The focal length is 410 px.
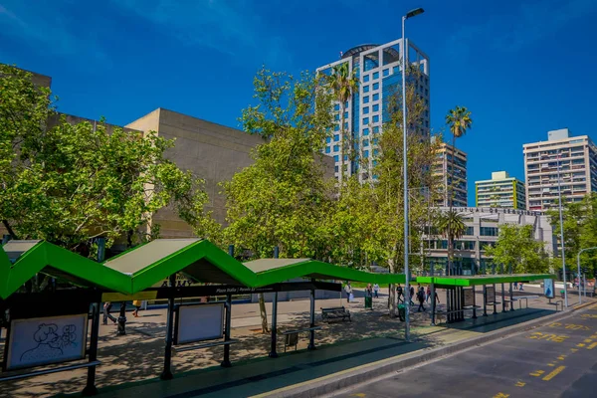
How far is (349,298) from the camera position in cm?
3409

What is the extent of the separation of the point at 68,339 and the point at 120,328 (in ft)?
28.9

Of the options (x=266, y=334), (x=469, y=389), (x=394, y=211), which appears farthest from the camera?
(x=394, y=211)

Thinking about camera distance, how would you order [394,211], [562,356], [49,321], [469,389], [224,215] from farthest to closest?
[224,215] > [394,211] > [562,356] > [469,389] > [49,321]

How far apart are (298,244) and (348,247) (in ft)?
13.8

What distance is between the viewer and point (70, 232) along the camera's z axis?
1380 cm

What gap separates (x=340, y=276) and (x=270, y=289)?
2.31 meters

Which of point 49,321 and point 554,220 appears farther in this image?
point 554,220

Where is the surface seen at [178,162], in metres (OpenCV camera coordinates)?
(-9.33, -2.83, 31.69)

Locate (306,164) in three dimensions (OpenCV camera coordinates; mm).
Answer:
(390, -1582, 18766)

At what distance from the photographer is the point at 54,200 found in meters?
12.6

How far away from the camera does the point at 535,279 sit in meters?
26.3

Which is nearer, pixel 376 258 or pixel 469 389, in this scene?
pixel 469 389

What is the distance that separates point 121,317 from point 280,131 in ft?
35.3

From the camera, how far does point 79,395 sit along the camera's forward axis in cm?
920

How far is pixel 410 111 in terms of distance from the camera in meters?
29.3

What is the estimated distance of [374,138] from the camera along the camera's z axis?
96.7 ft

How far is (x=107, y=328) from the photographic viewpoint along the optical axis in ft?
61.9

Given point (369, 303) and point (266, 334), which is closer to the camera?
point (266, 334)

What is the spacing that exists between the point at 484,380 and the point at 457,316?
12.1 m

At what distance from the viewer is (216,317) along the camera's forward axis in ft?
39.1

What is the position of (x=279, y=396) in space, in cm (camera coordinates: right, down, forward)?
(-44, 449, 927)

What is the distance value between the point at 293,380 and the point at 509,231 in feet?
156
